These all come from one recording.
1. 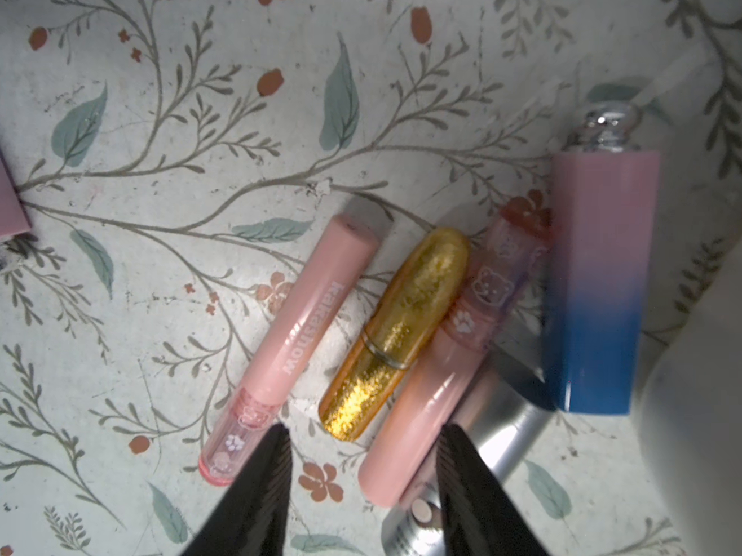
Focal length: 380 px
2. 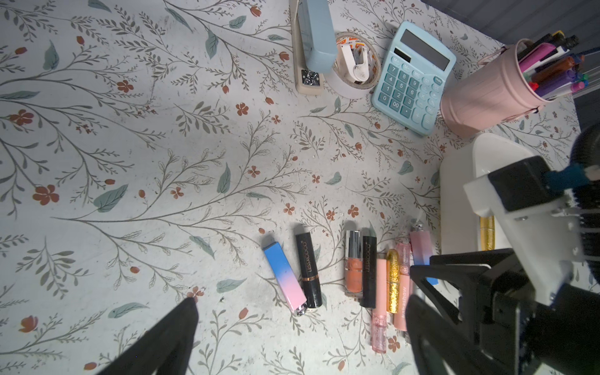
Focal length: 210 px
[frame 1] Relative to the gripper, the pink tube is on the left.
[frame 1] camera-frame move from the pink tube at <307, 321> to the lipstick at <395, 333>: 28 millimetres right, 2 millimetres down and 6 millimetres back
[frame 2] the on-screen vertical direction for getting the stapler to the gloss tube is down
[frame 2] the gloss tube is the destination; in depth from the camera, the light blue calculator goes closer
